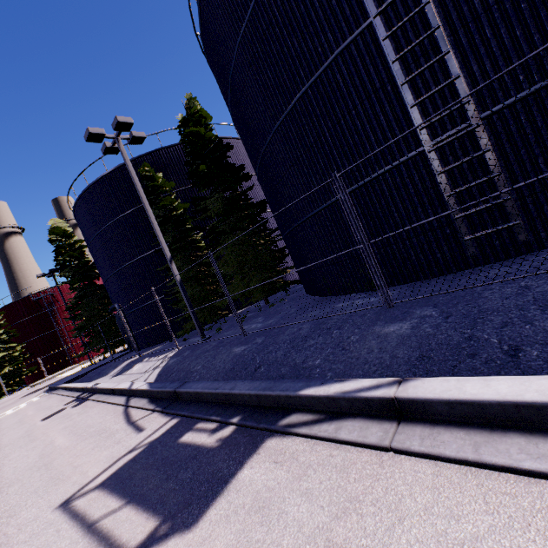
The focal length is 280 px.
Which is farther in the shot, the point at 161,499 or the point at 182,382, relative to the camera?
the point at 182,382

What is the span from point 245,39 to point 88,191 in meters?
16.5

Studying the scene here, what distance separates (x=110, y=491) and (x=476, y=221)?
26.6 ft

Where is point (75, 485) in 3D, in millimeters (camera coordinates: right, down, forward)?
(-3094, 3297, 4354)

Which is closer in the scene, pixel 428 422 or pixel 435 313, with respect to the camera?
pixel 428 422

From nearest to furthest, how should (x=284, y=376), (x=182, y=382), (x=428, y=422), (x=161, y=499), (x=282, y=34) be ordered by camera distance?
1. (x=428, y=422)
2. (x=161, y=499)
3. (x=284, y=376)
4. (x=182, y=382)
5. (x=282, y=34)

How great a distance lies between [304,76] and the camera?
25.1 ft

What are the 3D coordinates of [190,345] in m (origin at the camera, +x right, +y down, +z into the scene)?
(-3.88, 3.31, 12.96)

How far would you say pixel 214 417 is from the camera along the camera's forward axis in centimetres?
448

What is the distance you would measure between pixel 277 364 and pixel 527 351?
13.9 ft

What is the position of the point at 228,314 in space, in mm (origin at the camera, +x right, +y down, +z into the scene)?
(-3085, 2788, 19012)

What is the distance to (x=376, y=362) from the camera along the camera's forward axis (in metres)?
4.44

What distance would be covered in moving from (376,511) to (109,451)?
5096 millimetres

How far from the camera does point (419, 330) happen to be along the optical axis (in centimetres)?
444

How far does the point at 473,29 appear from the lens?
5339mm

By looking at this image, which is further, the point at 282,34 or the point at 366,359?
the point at 282,34

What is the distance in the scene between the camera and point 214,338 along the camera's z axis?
39.2 feet

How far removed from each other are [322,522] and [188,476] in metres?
1.96

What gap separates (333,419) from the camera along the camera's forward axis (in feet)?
10.3

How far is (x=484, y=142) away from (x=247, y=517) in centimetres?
707

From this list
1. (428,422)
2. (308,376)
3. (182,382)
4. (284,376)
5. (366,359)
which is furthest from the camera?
(182,382)

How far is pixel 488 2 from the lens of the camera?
5153mm

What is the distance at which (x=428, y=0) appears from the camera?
5278 millimetres
